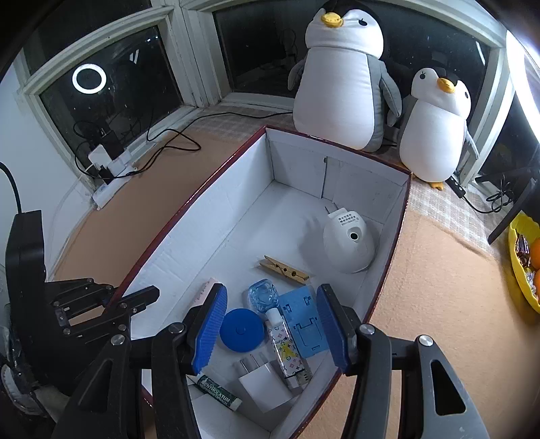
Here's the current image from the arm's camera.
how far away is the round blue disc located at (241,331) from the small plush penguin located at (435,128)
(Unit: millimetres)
My estimate is 389 millimetres.

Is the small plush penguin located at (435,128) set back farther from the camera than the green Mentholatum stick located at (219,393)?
yes

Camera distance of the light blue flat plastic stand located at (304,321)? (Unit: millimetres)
I'd say 207 millimetres.

